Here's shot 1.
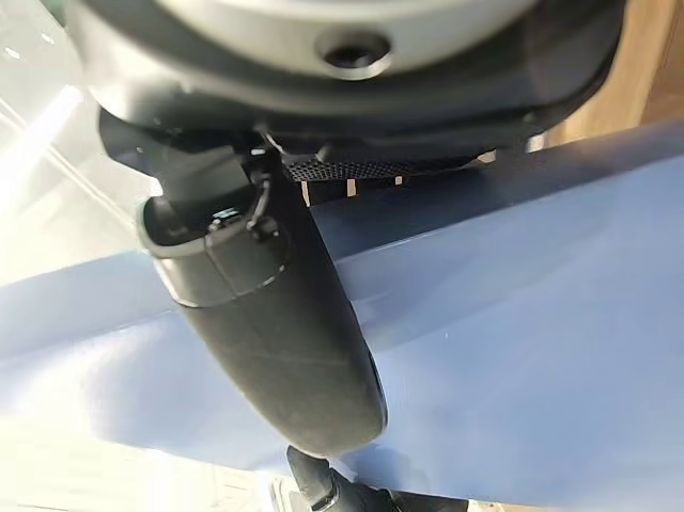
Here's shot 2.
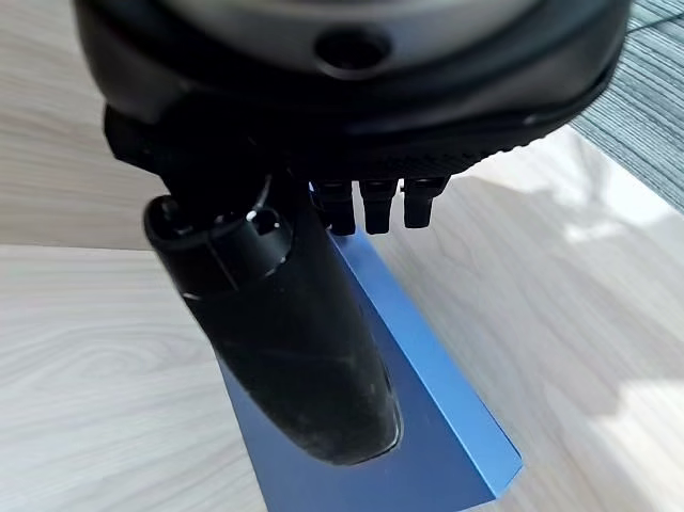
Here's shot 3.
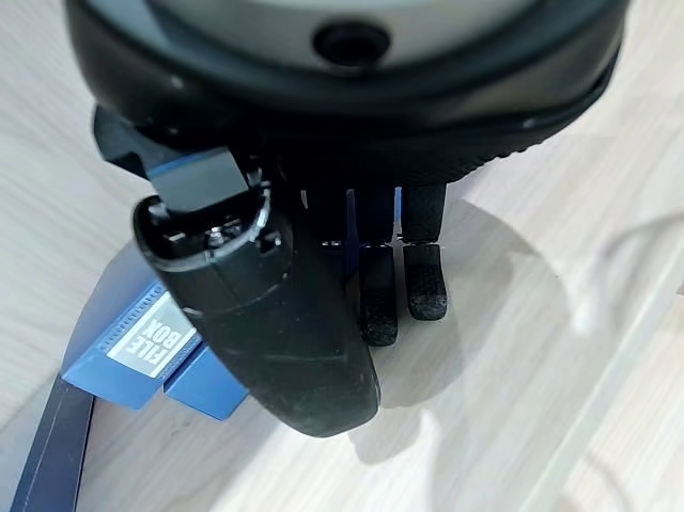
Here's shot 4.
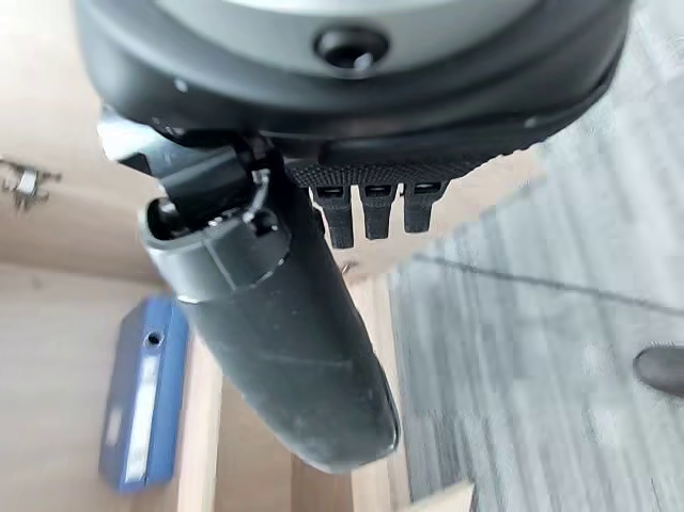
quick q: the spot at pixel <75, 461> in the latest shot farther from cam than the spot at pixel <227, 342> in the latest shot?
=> yes
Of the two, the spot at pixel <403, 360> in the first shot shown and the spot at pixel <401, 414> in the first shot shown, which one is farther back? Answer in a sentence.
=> That would be the spot at pixel <401, 414> in the first shot shown.
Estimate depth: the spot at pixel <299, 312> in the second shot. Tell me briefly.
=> 2.7 inches, roughly.
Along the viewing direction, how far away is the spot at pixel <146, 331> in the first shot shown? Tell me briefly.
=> 4.4 inches, roughly.
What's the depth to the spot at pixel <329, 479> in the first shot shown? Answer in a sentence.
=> I'd say 8.3 inches.
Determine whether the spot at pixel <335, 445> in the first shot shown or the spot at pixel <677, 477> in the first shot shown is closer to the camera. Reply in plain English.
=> Should be the spot at pixel <335, 445> in the first shot shown.
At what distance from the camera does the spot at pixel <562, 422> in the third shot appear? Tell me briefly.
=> Somewhere near 3.3 inches.
